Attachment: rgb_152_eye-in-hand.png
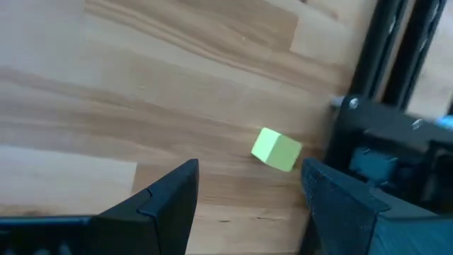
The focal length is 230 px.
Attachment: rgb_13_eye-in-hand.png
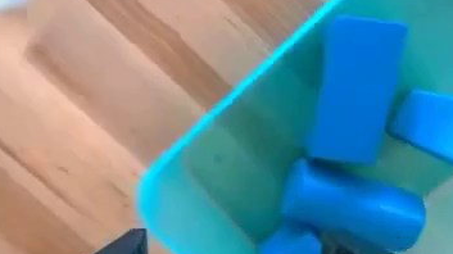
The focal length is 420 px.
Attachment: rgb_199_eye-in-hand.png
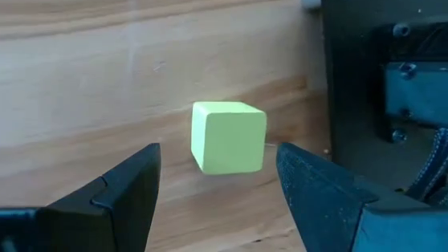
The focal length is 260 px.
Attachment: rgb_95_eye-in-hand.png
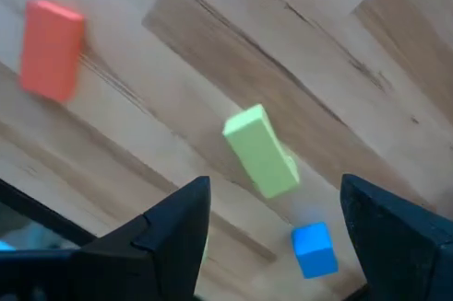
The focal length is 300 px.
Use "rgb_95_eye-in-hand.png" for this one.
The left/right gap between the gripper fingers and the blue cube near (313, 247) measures 42 mm to the right.
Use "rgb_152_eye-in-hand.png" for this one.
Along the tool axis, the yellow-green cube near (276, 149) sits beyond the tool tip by 91 mm.
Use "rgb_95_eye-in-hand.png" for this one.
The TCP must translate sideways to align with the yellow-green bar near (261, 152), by 2 mm to the left.
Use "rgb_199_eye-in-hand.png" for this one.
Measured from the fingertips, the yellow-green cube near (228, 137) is 14 mm away.
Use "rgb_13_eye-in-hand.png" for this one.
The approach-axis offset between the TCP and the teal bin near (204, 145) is 117 mm.
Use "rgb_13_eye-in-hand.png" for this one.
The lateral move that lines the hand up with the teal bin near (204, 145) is 7 mm to the left.
